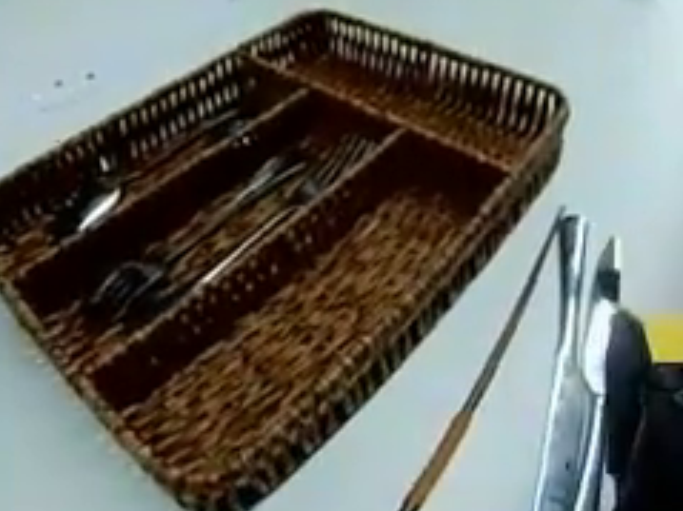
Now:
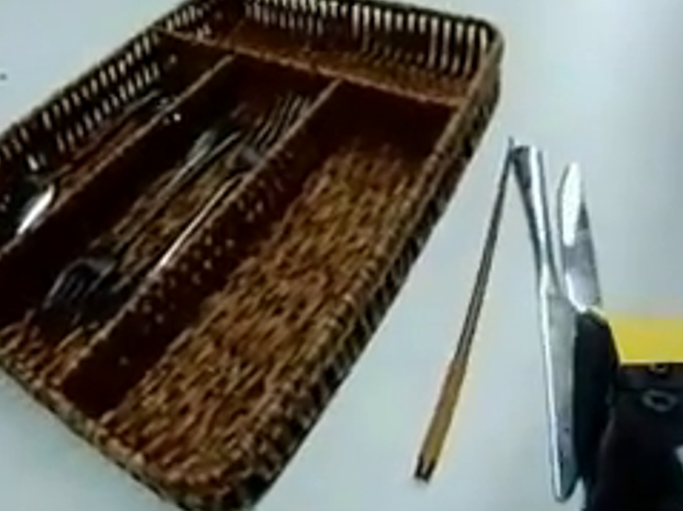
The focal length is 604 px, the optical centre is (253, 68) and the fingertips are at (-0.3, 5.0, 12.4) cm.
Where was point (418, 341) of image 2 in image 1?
[430, 389]
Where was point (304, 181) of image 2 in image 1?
[355, 220]
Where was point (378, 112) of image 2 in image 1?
[437, 165]
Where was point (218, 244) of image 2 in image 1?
[263, 269]
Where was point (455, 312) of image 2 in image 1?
[471, 367]
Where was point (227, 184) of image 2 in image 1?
[281, 213]
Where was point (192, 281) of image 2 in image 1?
[233, 299]
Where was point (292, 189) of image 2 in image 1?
[343, 227]
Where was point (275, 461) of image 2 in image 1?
[272, 477]
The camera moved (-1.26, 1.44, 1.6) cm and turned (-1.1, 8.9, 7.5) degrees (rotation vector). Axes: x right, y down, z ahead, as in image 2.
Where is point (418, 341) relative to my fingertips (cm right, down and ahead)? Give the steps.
In image 1: (430, 389)
Lens distortion: too large to triangulate
Estimated depth ≈ 26.7 cm
Right of the camera ≈ 8.1 cm
Down from the camera ≈ 13.4 cm
Offset = (right, down, depth) - fingertips = (8.1, 13.4, 26.7) - (-0.3, 5.0, 12.4) = (8.4, 8.4, 14.3) cm
Would closing now pinch that exact spot? no
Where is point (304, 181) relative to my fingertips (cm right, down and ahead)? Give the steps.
In image 1: (355, 220)
Lens distortion: too large to triangulate
Estimated depth ≈ 36.2 cm
Right of the camera = (x - centre x) * depth / focal length = (304 - 253) * 36.2 / 604 = 3.1 cm
Down from the camera = (y - centre y) * depth / focal length = (181 - 68) * 36.2 / 604 = 6.8 cm
Offset = (right, down, depth) - fingertips = (3.1, 6.8, 36.2) - (-0.3, 5.0, 12.4) = (3.4, 1.8, 23.8) cm
Would closing now pinch that exact spot? no
